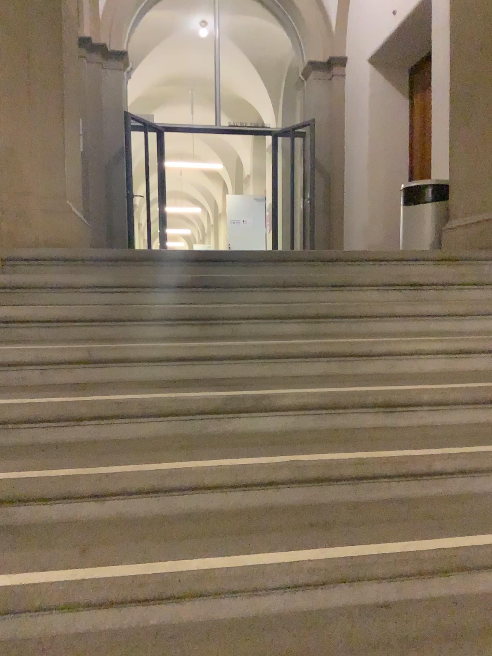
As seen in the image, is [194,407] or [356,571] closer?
[356,571]

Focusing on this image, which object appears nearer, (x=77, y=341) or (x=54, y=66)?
(x=77, y=341)

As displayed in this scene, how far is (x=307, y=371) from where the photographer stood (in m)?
2.29

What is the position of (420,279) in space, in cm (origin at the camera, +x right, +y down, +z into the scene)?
(100, -24, 310)

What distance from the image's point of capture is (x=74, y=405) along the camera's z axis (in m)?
2.00

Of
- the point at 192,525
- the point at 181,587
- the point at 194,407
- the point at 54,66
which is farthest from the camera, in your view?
the point at 54,66

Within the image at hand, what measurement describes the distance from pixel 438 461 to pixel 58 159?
2731mm

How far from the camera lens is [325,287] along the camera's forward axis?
3.02m

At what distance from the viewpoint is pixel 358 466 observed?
70.5 inches

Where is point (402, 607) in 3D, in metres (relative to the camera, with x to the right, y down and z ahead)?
(0.42, 0.76, 1.45)

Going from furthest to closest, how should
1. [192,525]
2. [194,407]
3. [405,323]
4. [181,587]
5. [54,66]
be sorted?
[54,66] > [405,323] > [194,407] > [192,525] > [181,587]

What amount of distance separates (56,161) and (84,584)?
2.64 metres

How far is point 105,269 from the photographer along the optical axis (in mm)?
2914

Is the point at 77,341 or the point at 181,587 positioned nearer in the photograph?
the point at 181,587

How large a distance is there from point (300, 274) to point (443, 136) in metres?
2.16

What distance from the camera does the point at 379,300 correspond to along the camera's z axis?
2910 millimetres

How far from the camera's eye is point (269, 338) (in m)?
2.51

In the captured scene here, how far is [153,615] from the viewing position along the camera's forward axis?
54.1 inches

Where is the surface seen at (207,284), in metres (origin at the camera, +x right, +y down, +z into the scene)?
(-0.20, -0.19, 2.91)

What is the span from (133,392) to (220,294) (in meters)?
0.91

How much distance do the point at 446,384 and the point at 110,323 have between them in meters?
1.51

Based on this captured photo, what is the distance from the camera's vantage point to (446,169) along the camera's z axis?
434 centimetres

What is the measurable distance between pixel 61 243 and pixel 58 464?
6.02ft
